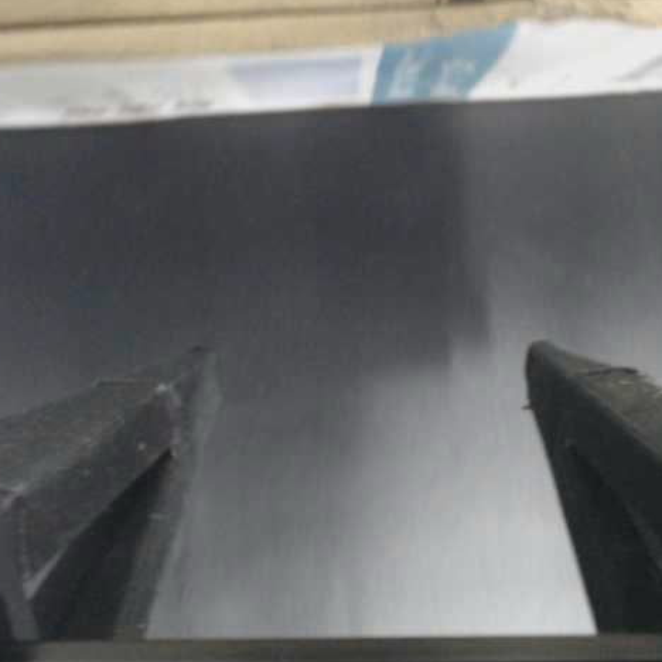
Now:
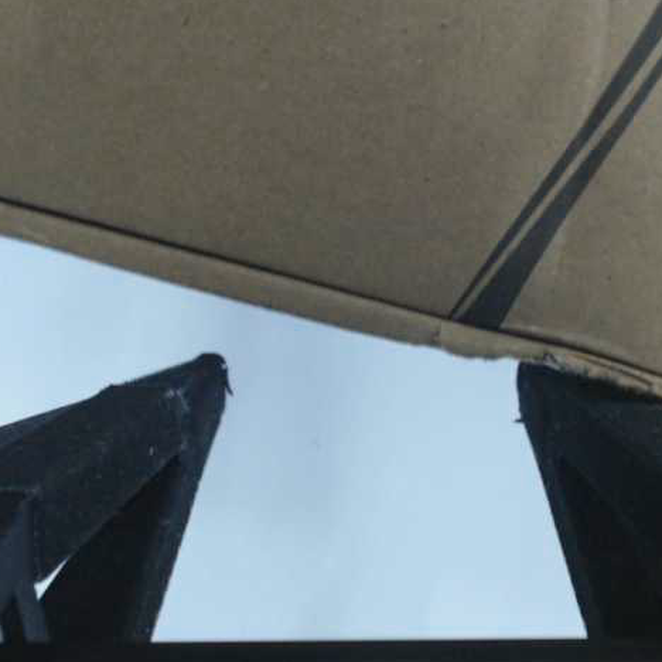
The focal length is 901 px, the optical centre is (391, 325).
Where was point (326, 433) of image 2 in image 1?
out of view
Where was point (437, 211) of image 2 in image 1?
out of view
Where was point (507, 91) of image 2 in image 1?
out of view
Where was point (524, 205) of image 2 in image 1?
out of view
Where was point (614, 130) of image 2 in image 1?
out of view
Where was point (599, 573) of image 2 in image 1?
on the gripper
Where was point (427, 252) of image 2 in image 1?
out of view
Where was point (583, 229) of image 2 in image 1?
out of view
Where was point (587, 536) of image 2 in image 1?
on the gripper
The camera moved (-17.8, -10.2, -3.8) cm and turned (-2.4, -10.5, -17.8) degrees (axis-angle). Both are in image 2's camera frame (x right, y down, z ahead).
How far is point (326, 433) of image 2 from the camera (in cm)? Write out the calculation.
Match in image 1: out of view, so can't triangulate
Depth ≈ 19.0 cm
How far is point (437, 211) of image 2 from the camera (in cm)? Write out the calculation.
Match in image 1: out of view, so can't triangulate
Depth ≈ 13.1 cm
